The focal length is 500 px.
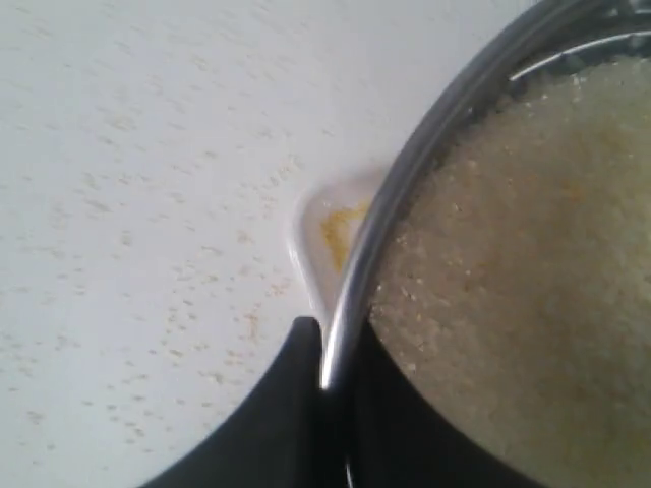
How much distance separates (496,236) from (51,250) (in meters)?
0.193

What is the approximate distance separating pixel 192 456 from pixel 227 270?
0.171 metres

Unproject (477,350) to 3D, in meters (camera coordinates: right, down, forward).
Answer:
(0.041, 0.034, 0.134)

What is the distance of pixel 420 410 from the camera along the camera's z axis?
0.256ft

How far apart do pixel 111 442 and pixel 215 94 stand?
0.543ft

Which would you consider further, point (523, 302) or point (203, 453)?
point (523, 302)

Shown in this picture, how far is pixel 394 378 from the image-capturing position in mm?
88

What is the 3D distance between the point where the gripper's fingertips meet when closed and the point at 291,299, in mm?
115

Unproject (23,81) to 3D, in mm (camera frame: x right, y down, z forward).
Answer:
(-143, -66, 240)

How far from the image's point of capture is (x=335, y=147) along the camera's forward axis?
0.249 metres

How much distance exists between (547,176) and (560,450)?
75 mm

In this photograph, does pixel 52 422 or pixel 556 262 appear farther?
pixel 52 422

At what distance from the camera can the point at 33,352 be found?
0.721 ft

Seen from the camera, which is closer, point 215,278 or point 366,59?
point 215,278

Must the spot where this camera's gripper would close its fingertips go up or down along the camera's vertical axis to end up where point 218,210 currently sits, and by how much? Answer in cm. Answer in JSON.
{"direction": "up", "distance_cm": 3.7}

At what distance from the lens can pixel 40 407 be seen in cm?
21.6

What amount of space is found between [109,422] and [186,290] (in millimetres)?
63

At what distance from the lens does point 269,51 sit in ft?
0.841

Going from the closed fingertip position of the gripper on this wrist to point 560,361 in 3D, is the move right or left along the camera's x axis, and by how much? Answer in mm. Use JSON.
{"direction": "right", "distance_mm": 64}

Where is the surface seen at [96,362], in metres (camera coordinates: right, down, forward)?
(-0.100, 0.062, 0.222)

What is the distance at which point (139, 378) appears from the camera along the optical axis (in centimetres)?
22.2

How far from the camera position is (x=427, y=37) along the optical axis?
267mm

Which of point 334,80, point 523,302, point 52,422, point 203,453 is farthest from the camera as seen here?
point 334,80

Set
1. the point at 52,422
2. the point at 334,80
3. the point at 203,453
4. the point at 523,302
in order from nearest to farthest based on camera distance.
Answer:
the point at 203,453 → the point at 523,302 → the point at 52,422 → the point at 334,80

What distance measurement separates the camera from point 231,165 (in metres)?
0.244

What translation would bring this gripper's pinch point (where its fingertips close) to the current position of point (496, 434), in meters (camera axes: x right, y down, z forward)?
(0.044, 0.025, 0.014)

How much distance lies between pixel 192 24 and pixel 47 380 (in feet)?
0.590
